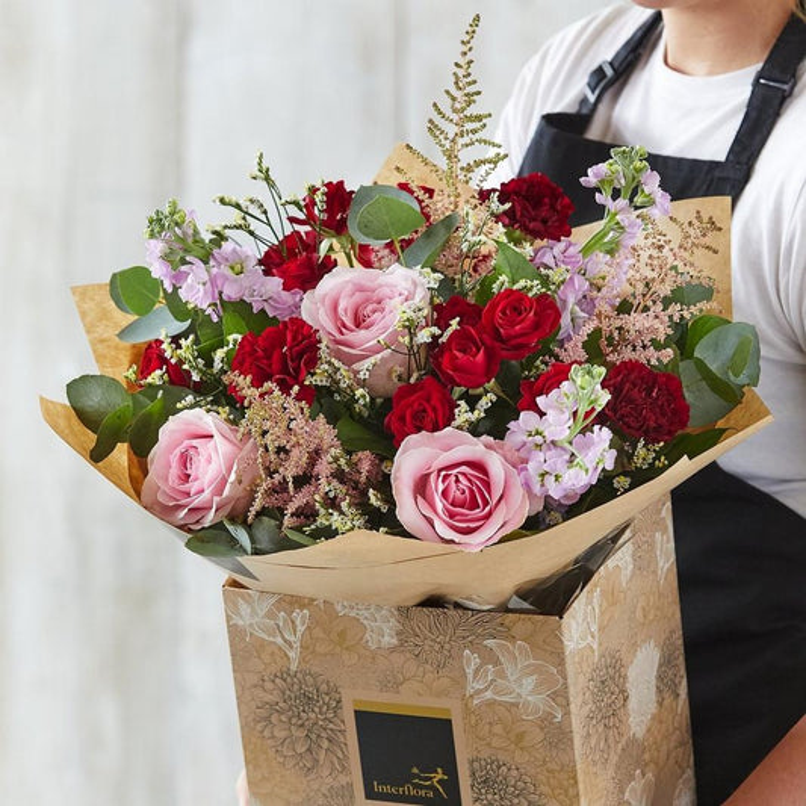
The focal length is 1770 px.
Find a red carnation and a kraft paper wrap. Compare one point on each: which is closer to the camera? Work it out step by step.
Red carnation: at (534, 206), depth: about 99.6 cm
Kraft paper wrap: at (386, 552), depth: about 87.4 cm
Compare the depths: 87.4 < 99.6
Answer: kraft paper wrap
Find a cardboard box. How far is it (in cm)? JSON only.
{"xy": [469, 696], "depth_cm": 95.8}
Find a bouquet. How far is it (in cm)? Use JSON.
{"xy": [415, 372], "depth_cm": 92.7}
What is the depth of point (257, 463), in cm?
92.0
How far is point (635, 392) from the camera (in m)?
0.894
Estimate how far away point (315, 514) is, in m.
0.926
